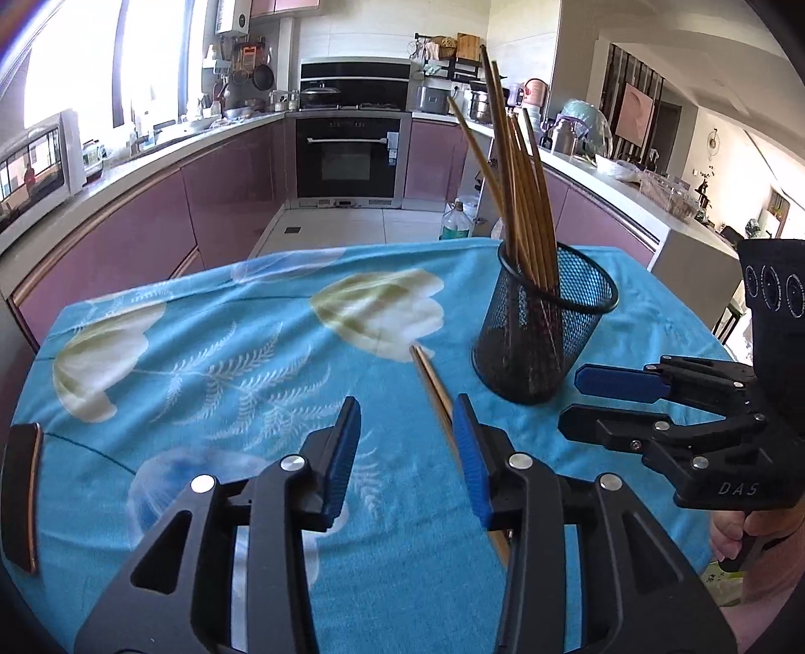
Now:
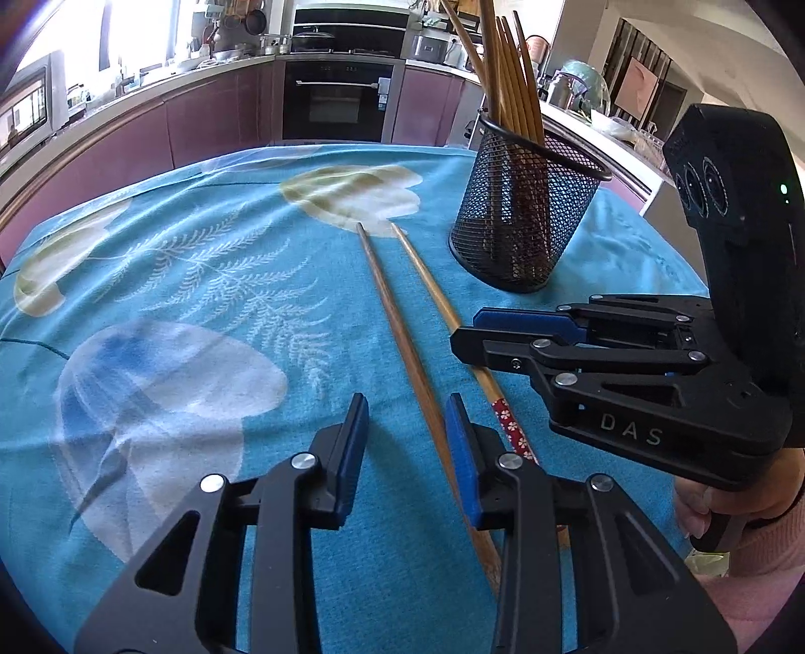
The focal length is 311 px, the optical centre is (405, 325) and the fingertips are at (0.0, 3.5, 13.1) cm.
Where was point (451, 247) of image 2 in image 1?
[474, 365]
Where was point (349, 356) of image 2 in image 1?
[395, 483]
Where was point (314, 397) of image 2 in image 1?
[371, 518]
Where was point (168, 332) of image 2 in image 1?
[234, 462]
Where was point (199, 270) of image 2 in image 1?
[252, 401]
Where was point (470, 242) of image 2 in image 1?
[491, 359]
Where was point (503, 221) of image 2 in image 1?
[522, 338]
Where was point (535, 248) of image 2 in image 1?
[548, 365]
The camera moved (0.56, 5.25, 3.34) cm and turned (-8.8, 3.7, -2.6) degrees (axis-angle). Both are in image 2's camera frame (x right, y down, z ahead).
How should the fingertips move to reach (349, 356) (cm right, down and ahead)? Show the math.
Same point in image 1: (395, 483)
Lens distortion: too large to triangulate
Depth ≈ 14.6 cm
Right of the camera = (x - centre x) · depth / focal length = (349 - 405) · 14.6 / 311 = -2.6 cm
Down from the camera = (y - centre y) · depth / focal length = (356 - 325) · 14.6 / 311 = 1.5 cm
From the fingertips = (right, down, depth) - fingertips = (-2.6, 1.5, 14.6) - (0.0, 3.5, 13.1) = (-2.6, -2.0, 1.5) cm
Between the fingers? no
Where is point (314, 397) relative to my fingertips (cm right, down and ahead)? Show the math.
Same point in image 1: (371, 518)
Lens distortion: too large to triangulate
Depth ≈ 12.9 cm
Right of the camera ≈ -4.0 cm
Down from the camera ≈ 3.2 cm
From the fingertips = (right, down, depth) - fingertips = (-4.0, 3.2, 12.9) - (0.0, 3.5, 13.1) = (-4.0, -0.3, -0.2) cm
Between the fingers? maybe
